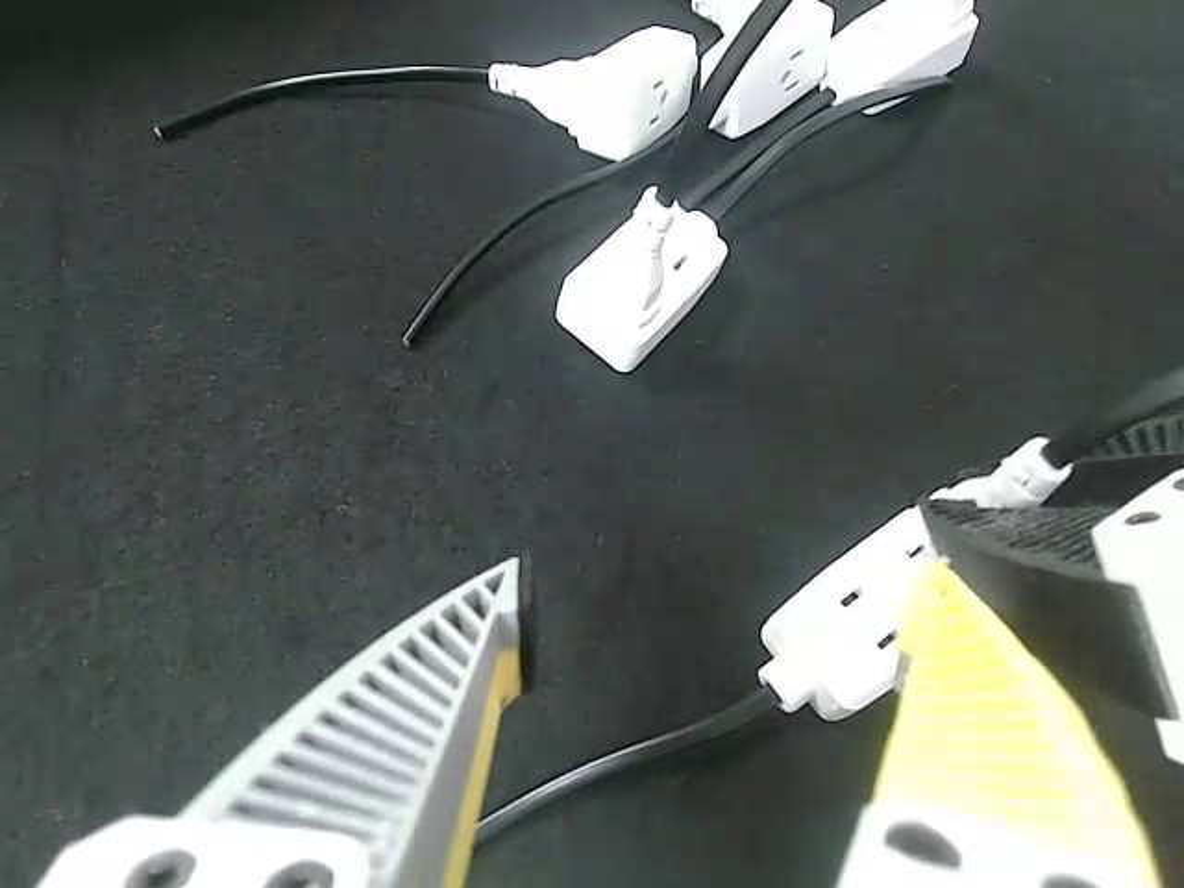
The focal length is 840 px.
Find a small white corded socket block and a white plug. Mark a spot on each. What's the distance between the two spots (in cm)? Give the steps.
Small white corded socket block: at (648, 276), depth ≈ 22.6 cm
White plug: at (833, 646), depth ≈ 19.0 cm
Gap in the image plane ≈ 9.8 cm
Depth gap = 22.6 - 19.0 = 3.6 cm
Distance = √(gap in the image plane² + depth gap²) = √(9.8² + 3.6²) = 10.4 cm
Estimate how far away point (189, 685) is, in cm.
20.5
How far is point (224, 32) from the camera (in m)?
0.317
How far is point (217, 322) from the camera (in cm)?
25.4
